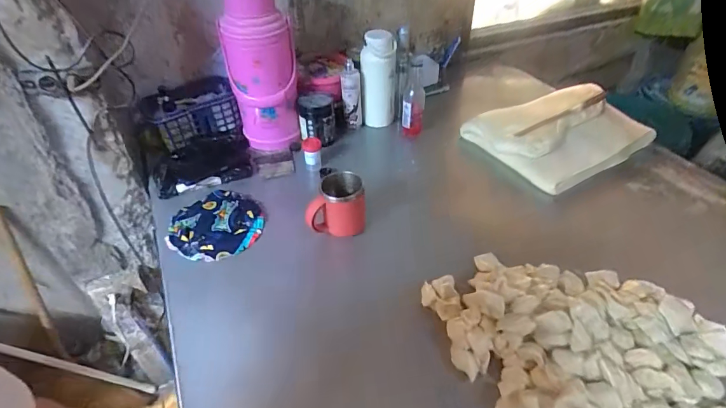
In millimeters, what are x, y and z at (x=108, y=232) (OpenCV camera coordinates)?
(-626, 71, 1002)

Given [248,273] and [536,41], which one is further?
[536,41]

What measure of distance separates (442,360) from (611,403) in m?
0.238

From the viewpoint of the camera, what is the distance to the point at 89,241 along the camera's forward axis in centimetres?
101.1

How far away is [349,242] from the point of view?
31.67 inches

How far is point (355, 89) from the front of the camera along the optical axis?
106.0 centimetres

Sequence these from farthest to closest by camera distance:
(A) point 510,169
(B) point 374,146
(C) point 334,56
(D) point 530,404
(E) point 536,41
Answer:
(E) point 536,41, (C) point 334,56, (B) point 374,146, (A) point 510,169, (D) point 530,404

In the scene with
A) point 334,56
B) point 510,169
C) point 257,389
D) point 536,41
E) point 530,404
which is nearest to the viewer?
point 530,404

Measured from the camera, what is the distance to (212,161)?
3.477 feet

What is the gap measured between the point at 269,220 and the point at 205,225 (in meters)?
0.127

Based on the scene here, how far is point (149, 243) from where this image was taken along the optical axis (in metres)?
1.064

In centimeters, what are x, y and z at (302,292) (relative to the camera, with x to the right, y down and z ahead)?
(-11.8, 17.2, 79.0)

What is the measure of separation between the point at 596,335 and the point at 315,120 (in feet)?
2.396

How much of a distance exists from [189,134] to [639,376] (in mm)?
1030

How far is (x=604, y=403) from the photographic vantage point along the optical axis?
501 millimetres

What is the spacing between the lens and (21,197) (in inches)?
35.42

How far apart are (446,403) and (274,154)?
0.673 meters

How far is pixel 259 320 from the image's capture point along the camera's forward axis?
78.7cm

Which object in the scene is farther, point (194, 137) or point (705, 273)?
point (194, 137)

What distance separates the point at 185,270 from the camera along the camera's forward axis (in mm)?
780

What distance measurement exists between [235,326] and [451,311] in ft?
1.367

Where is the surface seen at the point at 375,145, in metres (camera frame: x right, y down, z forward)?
(0.033, -0.159, 1.100)
